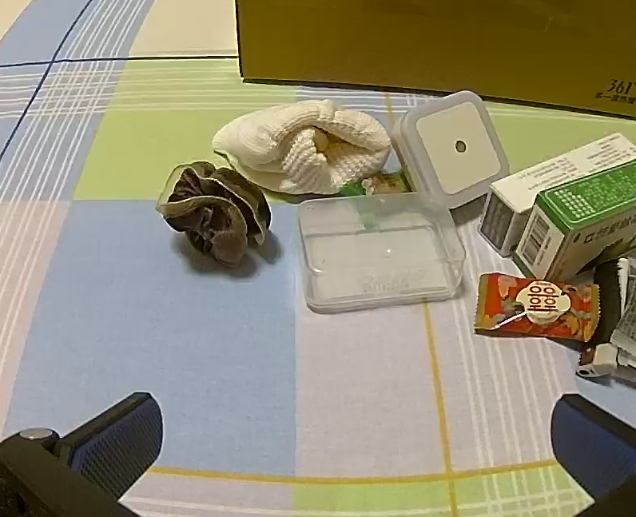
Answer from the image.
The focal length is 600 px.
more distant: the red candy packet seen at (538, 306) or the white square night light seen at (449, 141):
the white square night light
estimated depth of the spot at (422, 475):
26.0 cm
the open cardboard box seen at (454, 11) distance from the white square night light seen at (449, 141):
10.9 cm
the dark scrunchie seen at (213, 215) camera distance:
30.3 cm
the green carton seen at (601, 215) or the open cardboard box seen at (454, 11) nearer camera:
the green carton
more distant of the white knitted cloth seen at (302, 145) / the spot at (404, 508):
the white knitted cloth seen at (302, 145)
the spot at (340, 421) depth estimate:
27.7 cm
